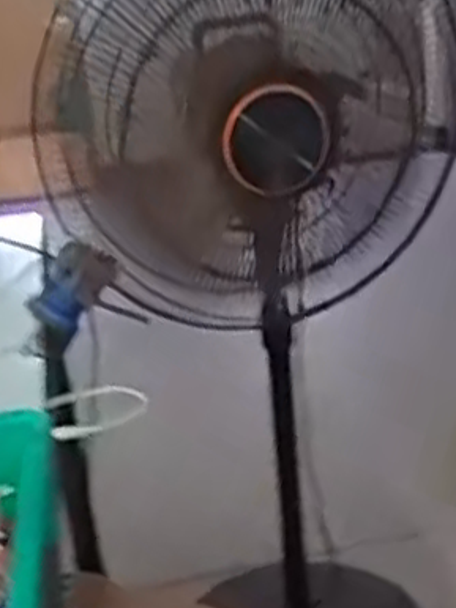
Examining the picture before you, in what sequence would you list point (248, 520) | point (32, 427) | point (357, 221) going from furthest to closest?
point (248, 520) → point (357, 221) → point (32, 427)

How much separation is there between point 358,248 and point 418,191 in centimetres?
11.6

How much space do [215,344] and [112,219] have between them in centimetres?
22.0

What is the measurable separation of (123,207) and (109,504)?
0.572m

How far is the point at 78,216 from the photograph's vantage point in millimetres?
1431

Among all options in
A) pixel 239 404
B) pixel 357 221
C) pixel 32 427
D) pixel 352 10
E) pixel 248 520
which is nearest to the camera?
pixel 32 427

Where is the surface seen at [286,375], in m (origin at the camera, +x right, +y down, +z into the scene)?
(0.095, 0.117, 1.664)

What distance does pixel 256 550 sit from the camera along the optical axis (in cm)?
175.0

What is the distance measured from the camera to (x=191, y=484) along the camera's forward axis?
165.9 centimetres

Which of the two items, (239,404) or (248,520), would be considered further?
(248,520)

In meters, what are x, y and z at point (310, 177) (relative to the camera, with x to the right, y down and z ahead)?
(0.106, -0.162, 1.343)

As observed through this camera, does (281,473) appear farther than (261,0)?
Yes

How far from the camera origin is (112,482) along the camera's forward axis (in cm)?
168.4

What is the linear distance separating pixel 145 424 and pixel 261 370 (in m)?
0.207

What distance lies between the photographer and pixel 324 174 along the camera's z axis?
1351mm

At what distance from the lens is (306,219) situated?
1.398m

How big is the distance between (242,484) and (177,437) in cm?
14.7

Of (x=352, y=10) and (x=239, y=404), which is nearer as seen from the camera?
(x=352, y=10)

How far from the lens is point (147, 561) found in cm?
178.1

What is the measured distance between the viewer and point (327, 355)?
1.670 metres

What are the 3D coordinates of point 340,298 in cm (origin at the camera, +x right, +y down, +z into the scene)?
(16.5, -0.7, 150.6)

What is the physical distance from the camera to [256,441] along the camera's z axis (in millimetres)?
1589

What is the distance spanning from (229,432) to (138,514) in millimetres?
264
